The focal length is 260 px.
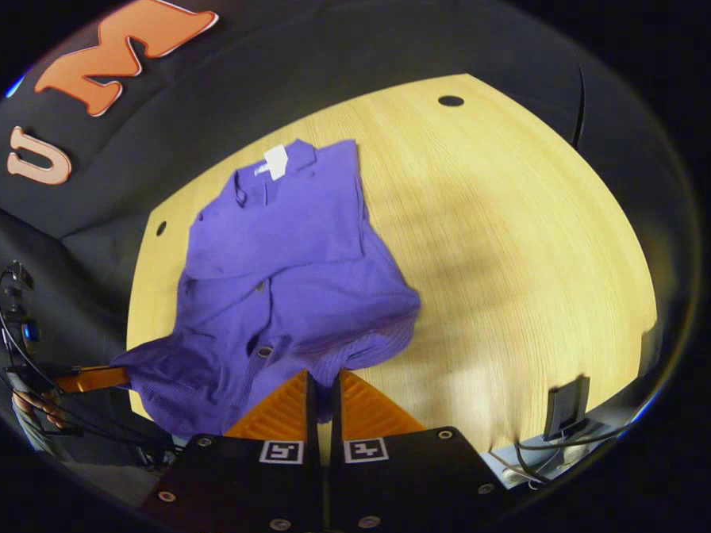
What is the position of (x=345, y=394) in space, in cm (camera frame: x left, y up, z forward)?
(0.2, -7.2, 11.2)

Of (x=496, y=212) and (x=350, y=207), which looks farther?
(x=350, y=207)

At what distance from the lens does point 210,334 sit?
33.9 centimetres

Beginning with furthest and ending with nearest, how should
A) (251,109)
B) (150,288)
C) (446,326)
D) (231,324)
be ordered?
(150,288) → (251,109) → (231,324) → (446,326)

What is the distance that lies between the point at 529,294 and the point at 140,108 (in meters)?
0.75

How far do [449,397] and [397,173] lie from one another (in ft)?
1.14

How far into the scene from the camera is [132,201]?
54.0cm

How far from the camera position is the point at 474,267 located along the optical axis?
0.27 m

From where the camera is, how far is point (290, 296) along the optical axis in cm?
32.2

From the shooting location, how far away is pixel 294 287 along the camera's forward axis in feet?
1.07

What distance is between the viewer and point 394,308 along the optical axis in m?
0.28

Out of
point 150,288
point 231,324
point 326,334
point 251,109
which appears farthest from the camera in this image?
point 150,288

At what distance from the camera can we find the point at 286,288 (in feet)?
1.08

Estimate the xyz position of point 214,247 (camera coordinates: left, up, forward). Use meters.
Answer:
(0.253, 0.039, 0.411)

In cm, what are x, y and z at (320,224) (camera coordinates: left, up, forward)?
(4.8, 6.7, 35.7)

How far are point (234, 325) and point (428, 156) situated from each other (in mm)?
414

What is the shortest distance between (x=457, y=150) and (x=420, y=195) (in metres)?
0.12

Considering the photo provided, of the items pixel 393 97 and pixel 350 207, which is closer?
pixel 350 207

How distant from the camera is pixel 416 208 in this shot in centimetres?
32.9

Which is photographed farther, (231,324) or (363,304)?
(231,324)

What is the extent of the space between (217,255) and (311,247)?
0.18 meters

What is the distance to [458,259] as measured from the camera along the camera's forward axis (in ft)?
0.93

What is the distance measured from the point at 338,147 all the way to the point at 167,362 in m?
0.50
